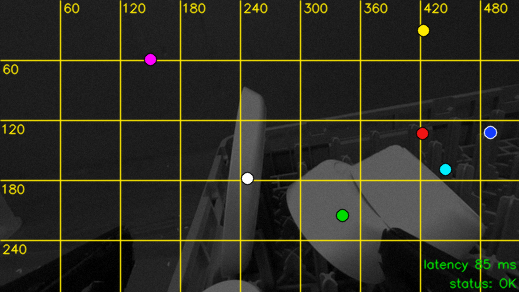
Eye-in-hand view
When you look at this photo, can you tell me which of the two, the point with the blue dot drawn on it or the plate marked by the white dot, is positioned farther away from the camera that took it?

point with the blue dot drawn on it

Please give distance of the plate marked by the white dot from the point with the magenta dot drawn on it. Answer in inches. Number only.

19.8

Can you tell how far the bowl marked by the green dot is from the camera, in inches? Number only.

8.3

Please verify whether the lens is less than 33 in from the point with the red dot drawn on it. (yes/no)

yes

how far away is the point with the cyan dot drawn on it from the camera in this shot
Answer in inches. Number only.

13.4

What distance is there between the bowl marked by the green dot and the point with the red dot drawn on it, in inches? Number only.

10.8

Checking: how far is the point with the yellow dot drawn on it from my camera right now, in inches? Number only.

20.4

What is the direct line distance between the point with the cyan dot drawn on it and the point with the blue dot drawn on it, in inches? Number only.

3.4

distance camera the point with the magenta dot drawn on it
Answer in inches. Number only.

22.8

